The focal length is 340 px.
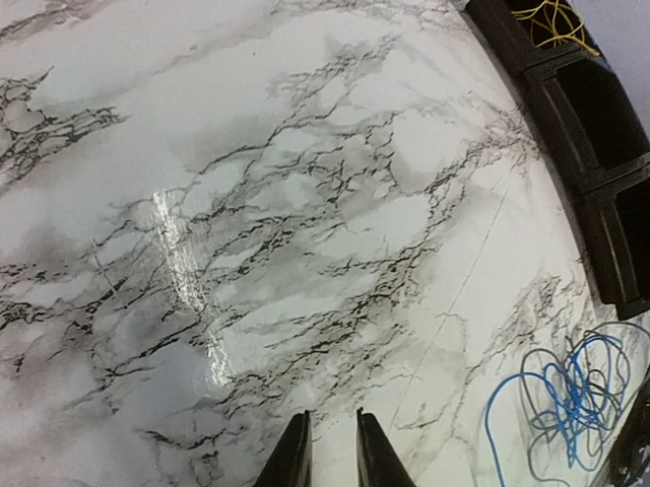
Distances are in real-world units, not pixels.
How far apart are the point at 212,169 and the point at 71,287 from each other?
78 millimetres

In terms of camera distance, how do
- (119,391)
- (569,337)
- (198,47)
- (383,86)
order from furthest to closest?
(569,337)
(383,86)
(198,47)
(119,391)

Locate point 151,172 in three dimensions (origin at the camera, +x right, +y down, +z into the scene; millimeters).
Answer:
(-76, -33, 130)

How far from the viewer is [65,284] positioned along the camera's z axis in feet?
0.35

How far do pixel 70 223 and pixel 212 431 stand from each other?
10.1 centimetres

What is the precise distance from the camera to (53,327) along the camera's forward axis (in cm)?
10.0

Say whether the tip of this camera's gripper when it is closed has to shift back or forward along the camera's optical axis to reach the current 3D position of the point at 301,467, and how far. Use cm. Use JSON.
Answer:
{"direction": "back", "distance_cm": 1.8}

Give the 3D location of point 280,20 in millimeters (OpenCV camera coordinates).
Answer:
(-31, -142, 178)

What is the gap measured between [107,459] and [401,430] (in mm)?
131

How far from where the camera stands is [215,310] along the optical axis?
12.9 cm

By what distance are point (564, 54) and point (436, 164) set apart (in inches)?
7.62

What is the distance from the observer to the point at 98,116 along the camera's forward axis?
0.12 m

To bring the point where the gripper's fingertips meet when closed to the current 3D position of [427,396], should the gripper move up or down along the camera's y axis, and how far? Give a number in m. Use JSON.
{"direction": "down", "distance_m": 0.020}

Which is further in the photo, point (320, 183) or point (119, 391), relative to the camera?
point (320, 183)

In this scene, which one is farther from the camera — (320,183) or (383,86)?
(383,86)

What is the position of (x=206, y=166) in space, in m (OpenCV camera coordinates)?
(-0.055, -0.036, 0.140)

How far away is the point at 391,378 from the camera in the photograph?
0.500 feet

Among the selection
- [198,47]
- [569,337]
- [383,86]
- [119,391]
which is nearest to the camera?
[119,391]

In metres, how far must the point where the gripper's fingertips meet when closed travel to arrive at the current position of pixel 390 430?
0.07

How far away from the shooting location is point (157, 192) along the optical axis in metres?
0.13

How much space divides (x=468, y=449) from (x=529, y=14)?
434mm

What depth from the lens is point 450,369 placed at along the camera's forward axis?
168 mm

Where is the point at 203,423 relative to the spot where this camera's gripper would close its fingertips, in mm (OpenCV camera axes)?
(-51, 14, 23)

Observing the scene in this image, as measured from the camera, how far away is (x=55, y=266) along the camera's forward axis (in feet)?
0.34

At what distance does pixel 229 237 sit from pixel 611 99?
335 mm

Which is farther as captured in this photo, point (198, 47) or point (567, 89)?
point (567, 89)

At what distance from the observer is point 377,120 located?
18.7 cm
